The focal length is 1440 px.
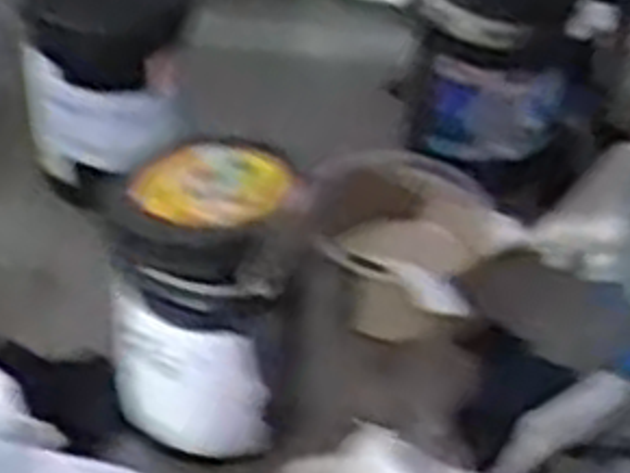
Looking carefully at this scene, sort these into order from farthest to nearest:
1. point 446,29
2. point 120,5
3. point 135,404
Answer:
point 120,5, point 446,29, point 135,404

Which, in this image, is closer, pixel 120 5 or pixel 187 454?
pixel 187 454

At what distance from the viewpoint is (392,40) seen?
1116mm

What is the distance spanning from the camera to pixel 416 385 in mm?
881

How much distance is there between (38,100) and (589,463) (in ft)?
1.357

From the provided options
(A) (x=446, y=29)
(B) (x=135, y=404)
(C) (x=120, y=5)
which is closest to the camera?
(B) (x=135, y=404)

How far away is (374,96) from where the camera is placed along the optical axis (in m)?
1.088

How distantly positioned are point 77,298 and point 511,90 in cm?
30.8

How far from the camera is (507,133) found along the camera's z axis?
95.5 cm

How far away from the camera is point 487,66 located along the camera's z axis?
0.920 meters

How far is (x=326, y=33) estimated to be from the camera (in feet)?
3.699

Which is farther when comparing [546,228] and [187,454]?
[546,228]

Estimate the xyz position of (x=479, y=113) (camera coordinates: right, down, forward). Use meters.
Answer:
(0.106, -0.079, 0.942)

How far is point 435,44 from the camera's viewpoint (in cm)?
91.1

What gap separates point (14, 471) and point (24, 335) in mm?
159

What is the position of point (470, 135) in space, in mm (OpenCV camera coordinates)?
(101, -66, 950)

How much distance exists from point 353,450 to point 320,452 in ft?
0.076

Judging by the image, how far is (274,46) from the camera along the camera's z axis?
111.2 centimetres

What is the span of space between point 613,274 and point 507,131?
117 millimetres

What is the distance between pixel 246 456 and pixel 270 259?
0.172 meters

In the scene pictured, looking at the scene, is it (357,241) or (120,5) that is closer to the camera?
(357,241)

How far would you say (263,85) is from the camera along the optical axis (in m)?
1.088

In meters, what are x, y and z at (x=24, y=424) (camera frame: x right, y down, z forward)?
(-0.165, 0.106, 0.811)
